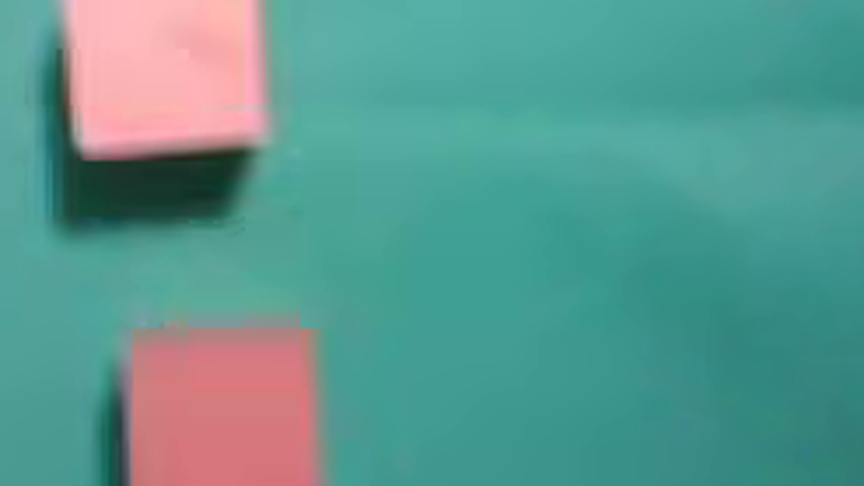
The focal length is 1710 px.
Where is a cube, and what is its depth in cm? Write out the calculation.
Location: (225, 449)
Edges: (128, 431), (317, 422)
Size in pixels = sqrt((317 - 128)**2 + (431 - 422)**2) = 189 px
Actual size ~ 3.0 cm
Distance from the camera = focal length * actual size / size in pixels = 1710 * 3.0 / 189 = 27.1 cm
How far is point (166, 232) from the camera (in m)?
0.297
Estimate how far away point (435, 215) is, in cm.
30.1
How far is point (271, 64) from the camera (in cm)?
29.8
